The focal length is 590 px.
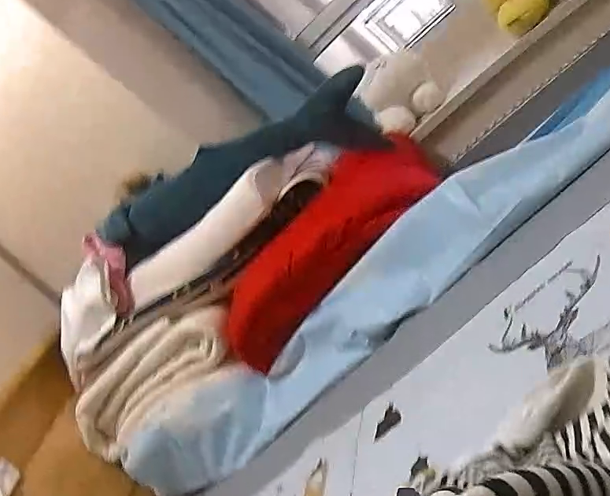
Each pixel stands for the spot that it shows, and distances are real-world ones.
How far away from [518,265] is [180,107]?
51.99 inches

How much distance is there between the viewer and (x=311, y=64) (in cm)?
219.7

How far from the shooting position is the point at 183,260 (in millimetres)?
1383

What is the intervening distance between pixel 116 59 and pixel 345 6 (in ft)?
3.185

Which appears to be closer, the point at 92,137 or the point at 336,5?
the point at 92,137

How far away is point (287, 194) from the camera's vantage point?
1.275 m

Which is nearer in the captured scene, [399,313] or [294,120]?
[399,313]

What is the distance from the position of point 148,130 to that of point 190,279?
1.927ft

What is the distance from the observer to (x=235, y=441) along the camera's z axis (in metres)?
1.286

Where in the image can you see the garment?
(608, 421)

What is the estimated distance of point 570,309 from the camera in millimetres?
643

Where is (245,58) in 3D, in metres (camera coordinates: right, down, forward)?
(-0.242, -0.714, 2.141)

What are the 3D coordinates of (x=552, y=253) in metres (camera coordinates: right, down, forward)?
(0.342, 0.000, 0.772)

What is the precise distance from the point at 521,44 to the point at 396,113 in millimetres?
385

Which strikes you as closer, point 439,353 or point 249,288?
point 439,353

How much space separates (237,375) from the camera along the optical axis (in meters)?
1.331

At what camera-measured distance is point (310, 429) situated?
1068 mm

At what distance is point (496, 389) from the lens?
0.656 m
